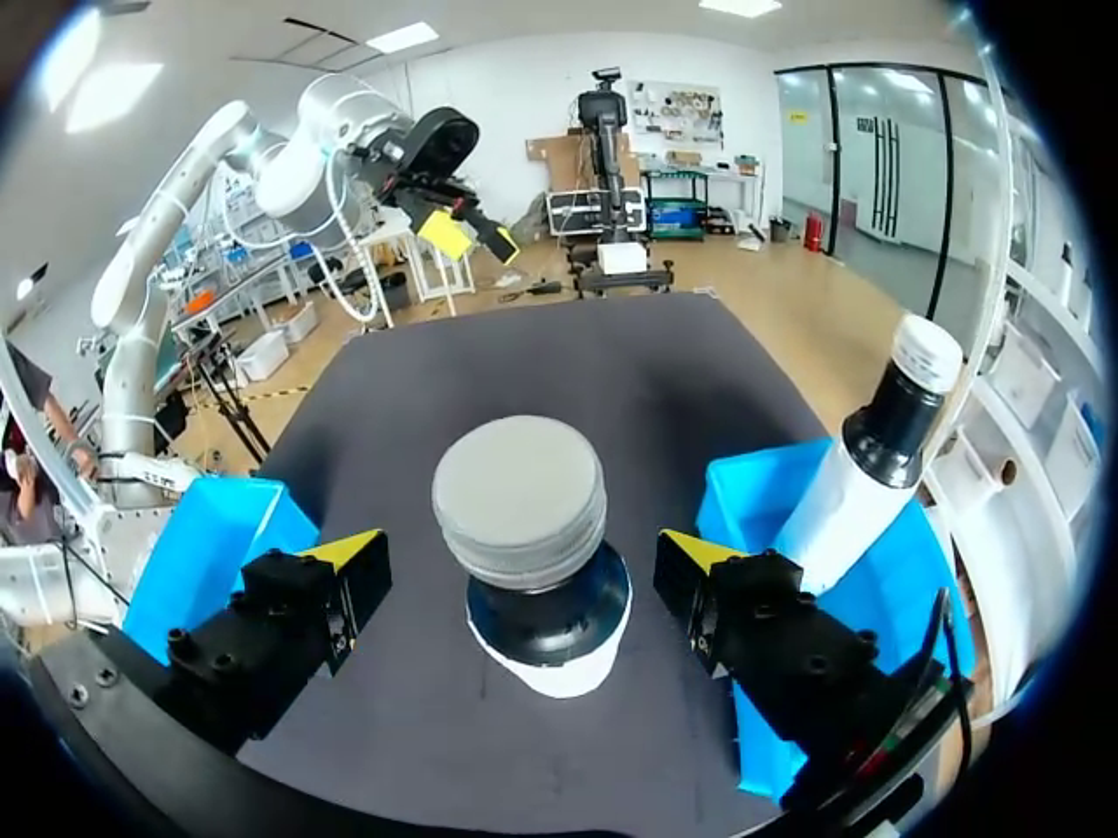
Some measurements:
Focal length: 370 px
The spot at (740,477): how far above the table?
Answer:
Roughly 58 millimeters.
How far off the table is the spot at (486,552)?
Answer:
Roughly 189 millimeters.
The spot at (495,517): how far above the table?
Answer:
Roughly 192 millimeters.
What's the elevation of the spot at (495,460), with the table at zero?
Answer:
Roughly 194 millimeters.
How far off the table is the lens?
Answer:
Roughly 256 millimeters.
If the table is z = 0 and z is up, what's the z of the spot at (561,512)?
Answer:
Roughly 193 millimeters.
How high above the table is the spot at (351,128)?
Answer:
Roughly 337 millimeters.
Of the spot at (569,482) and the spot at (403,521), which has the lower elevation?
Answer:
The spot at (403,521).
